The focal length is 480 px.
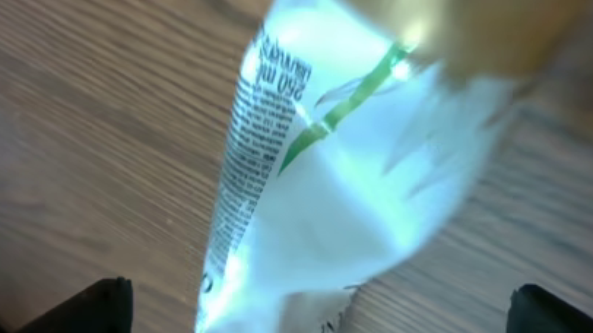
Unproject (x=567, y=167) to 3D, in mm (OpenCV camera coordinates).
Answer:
(68, 0, 115)

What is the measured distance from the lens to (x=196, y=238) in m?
0.21

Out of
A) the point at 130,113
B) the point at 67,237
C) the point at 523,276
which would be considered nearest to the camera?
the point at 523,276

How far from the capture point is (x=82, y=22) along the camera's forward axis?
7.03 inches

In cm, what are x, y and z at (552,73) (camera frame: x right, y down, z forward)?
(6.0, -2.2, 10.6)

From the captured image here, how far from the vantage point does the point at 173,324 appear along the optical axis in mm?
260

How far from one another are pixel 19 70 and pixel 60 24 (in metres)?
0.05

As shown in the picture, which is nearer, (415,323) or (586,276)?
(586,276)

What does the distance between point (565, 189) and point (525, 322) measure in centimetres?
4.6

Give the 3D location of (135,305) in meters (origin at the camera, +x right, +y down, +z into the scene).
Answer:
(-0.088, 0.076, 0.271)

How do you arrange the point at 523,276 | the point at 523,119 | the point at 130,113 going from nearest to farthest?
the point at 523,119 < the point at 523,276 < the point at 130,113

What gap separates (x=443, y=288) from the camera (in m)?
0.15

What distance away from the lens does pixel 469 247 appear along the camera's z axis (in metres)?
0.14

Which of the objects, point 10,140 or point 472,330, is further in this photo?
point 10,140

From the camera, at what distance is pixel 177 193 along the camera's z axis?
7.88 inches

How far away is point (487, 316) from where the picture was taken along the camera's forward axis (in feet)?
0.49

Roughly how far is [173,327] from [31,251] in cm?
11.6

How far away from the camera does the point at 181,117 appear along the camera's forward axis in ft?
0.58

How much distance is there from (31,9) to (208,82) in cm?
8.8

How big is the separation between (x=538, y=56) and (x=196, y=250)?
0.16 meters

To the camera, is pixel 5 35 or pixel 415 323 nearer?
pixel 415 323

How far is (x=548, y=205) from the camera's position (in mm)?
122
